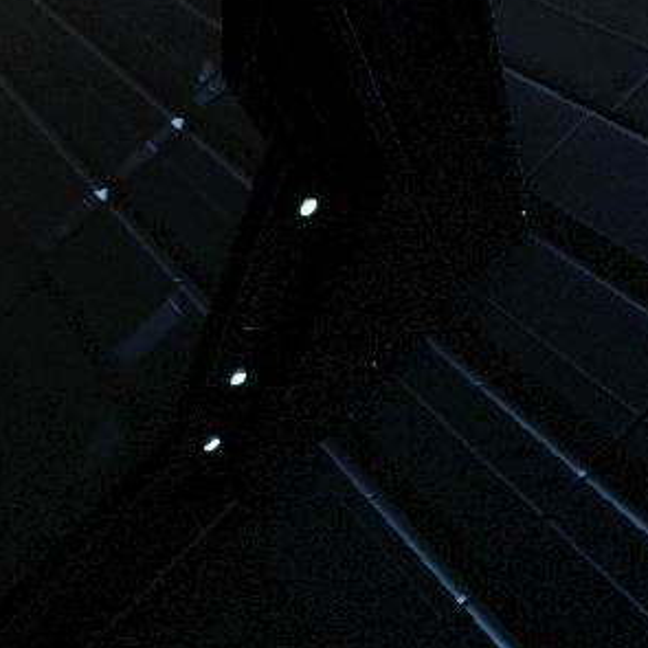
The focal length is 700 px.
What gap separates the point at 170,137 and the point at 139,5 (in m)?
1.92

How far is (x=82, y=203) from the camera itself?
6.08m

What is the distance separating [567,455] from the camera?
12.9 ft

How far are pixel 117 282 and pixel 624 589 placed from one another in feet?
13.2

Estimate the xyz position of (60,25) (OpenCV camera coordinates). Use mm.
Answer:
(-2866, -3255, 7376)

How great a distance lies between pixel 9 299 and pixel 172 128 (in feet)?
6.88

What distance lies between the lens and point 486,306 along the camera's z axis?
4.39 meters

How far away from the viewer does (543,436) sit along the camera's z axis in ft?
13.2

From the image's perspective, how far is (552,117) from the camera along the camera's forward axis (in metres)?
4.78

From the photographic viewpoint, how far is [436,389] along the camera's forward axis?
14.1 ft

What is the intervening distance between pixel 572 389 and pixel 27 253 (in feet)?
15.9

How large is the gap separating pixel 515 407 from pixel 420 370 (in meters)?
0.60

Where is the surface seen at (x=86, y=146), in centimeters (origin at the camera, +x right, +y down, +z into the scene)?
(-221, -167, 640)

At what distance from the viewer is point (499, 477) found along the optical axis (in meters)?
3.96

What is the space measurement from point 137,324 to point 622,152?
11.8ft

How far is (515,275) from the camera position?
441 cm

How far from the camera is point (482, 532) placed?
3882 mm

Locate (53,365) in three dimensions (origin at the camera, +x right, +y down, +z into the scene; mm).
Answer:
(-2201, 321, 5700)
